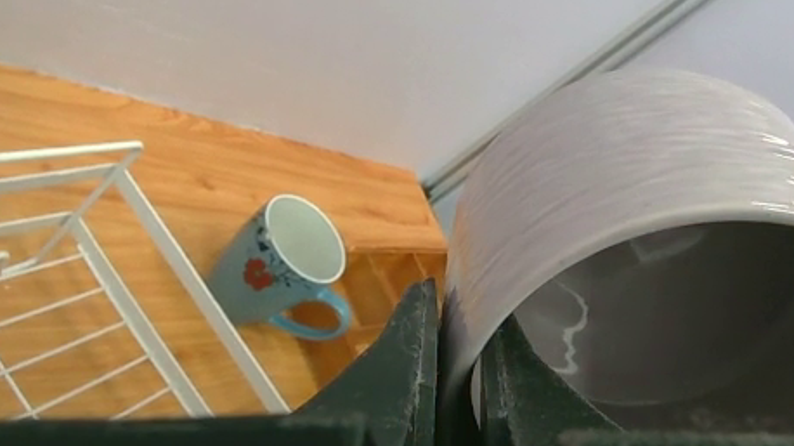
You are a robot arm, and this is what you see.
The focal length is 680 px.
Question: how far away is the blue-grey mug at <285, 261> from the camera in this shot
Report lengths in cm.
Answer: In this image, the depth of the blue-grey mug at <285, 261> is roughly 51.0cm.

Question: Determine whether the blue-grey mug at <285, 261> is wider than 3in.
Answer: yes

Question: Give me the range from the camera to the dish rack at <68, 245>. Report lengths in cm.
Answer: Seen from the camera, the dish rack at <68, 245> lies at a depth of 49.0cm.

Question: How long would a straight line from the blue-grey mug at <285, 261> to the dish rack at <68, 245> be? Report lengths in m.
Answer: The real-world distance between the blue-grey mug at <285, 261> and the dish rack at <68, 245> is approximately 0.156m.

